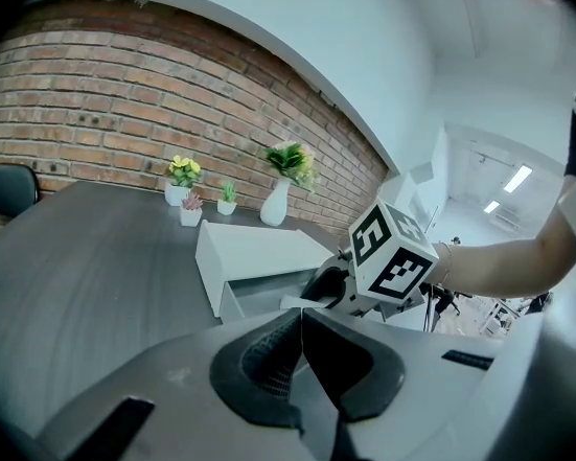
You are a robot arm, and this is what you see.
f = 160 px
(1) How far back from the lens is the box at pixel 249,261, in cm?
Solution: Approx. 20.7 cm
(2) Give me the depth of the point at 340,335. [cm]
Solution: Approx. 6.5 cm
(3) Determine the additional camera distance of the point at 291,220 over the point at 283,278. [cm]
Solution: Approx. 55.7 cm
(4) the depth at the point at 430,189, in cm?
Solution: Approx. 188.6 cm
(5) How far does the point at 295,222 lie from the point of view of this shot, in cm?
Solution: Approx. 82.2 cm
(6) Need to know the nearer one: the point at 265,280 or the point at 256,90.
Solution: The point at 265,280
